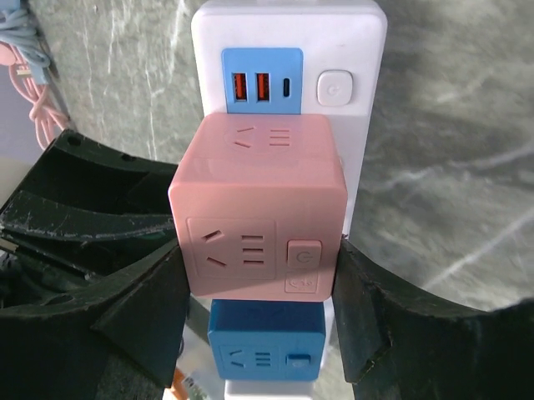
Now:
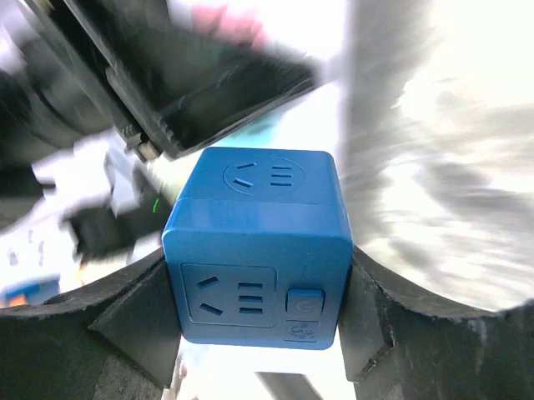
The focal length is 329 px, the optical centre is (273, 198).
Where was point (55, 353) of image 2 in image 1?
on the gripper
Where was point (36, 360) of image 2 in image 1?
on the gripper
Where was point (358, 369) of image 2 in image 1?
on the gripper
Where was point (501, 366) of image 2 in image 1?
on the gripper
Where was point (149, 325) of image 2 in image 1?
on the gripper
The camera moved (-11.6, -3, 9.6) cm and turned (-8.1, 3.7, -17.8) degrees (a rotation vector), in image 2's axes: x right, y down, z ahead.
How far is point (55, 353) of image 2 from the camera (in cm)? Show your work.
Match in image 1: it moves with the camera, so can't triangulate
Depth ≈ 5.8 cm
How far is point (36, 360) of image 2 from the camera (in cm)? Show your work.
Match in image 1: it moves with the camera, so can't triangulate
Depth ≈ 5.6 cm
